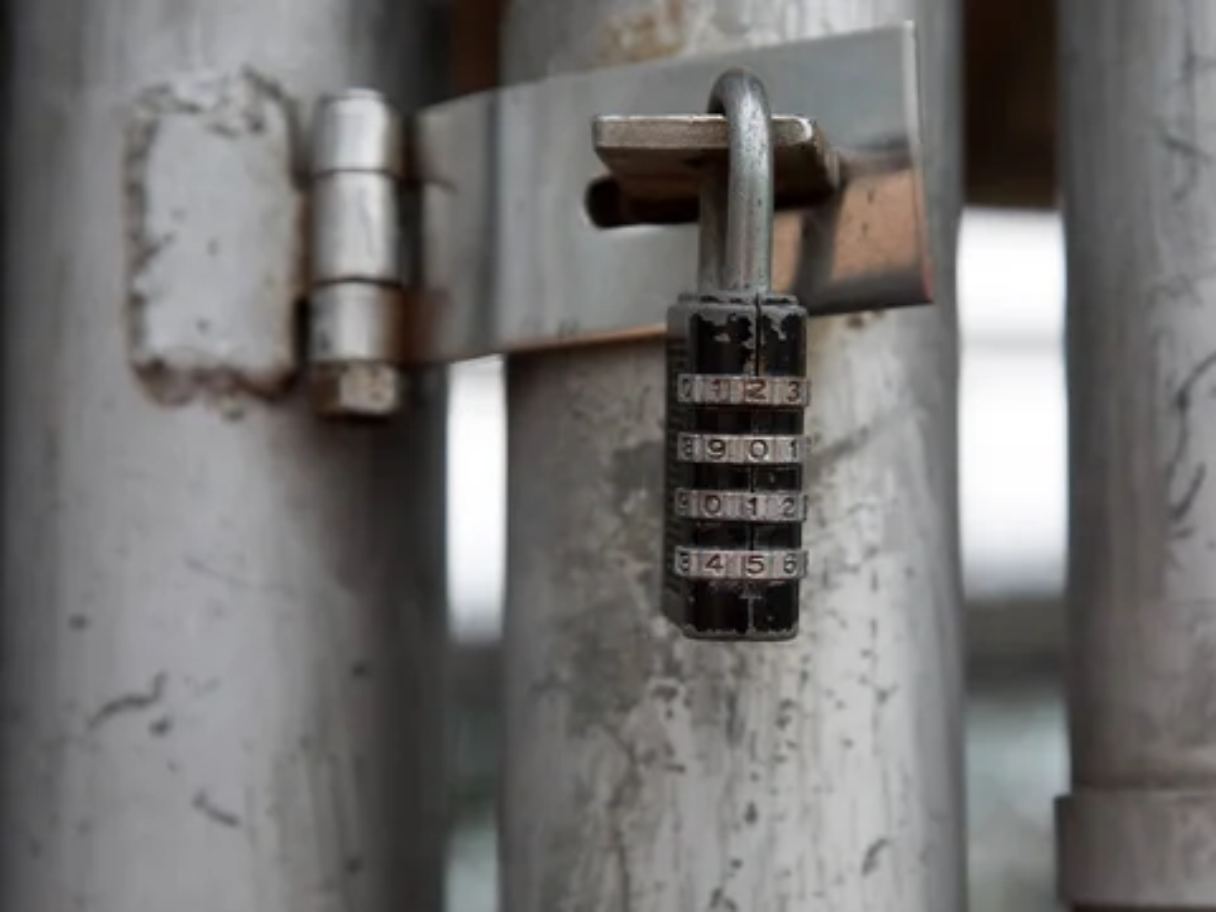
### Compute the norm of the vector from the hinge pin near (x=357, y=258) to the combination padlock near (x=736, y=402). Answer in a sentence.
Going straight from the hinge pin near (x=357, y=258) to the combination padlock near (x=736, y=402) covers 8 cm.

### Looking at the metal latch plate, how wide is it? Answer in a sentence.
A grasp on the metal latch plate requires a jaw opening of about 4 cm.

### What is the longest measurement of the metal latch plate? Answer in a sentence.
Measured end to end, the metal latch plate is approximately 8 cm.

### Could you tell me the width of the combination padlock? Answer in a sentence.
The width of the combination padlock is 2 cm.

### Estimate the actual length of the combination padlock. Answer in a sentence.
The estimated length of the combination padlock is 8 cm.

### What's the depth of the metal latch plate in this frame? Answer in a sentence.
Measured from the camera, the metal latch plate is 53 cm away.

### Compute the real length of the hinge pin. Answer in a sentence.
In real life, the hinge pin is about 5 cm long.

